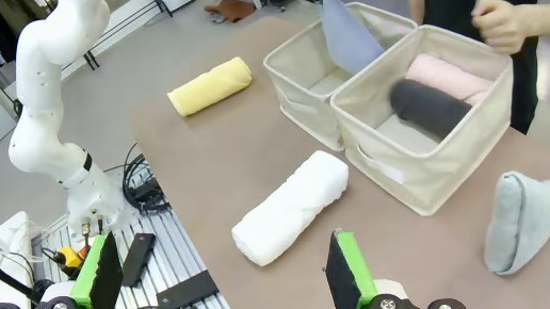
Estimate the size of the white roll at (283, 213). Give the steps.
Actual size ≈ 21.9 cm
Endpoints: (244, 254), (338, 159)
Apparent size = √((338 - 244)² + (254 - 159)²) = 134 px
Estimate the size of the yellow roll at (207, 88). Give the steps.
Actual size ≈ 21.4 cm
Endpoints: (173, 105), (249, 68)
Apparent size = √((249 - 173)² + (105 - 68)²) = 85 px
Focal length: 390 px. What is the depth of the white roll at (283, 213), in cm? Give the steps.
Distance from the camera = focal length × actual size / apparent size = 390 × 21.9 / 134 = 63.7 cm
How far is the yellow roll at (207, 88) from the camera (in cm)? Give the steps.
Distance from the camera = focal length × actual size / apparent size = 390 × 21.4 / 85 = 98.2 cm
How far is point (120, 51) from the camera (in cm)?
395.9
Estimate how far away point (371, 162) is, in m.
0.596
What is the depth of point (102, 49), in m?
4.172
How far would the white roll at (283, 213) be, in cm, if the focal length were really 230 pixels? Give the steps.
Distance from the camera = focal length × actual size / apparent size = 230 × 21.9 / 134 = 37.6 cm
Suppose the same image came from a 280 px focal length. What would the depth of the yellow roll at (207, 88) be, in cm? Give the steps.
Distance from the camera = focal length × actual size / apparent size = 280 × 21.4 / 85 = 70.5 cm
